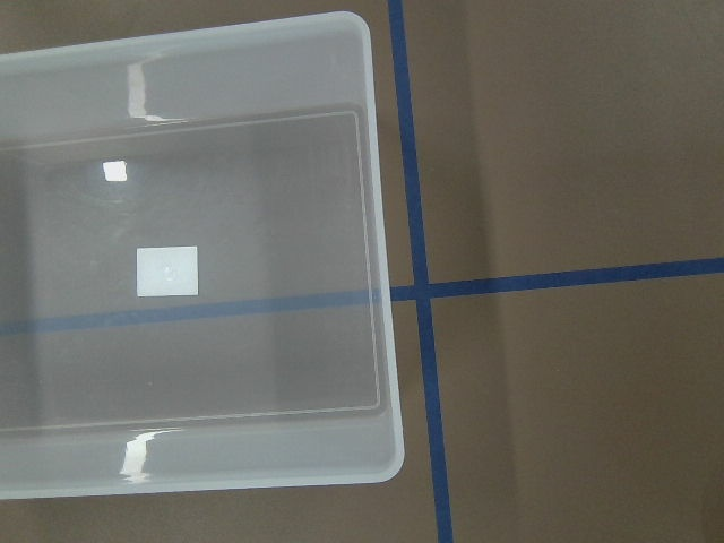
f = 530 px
real distance the surface at x=37, y=102 to the surface at x=48, y=188 = 73 millimetres
the surface at x=453, y=172 distance from the surface at x=186, y=251 = 197 millimetres
the surface at x=453, y=172 camera range = 365 millimetres
depth to the surface at x=37, y=380 = 379 millimetres
the surface at x=48, y=188 distance from lens = 386 millimetres
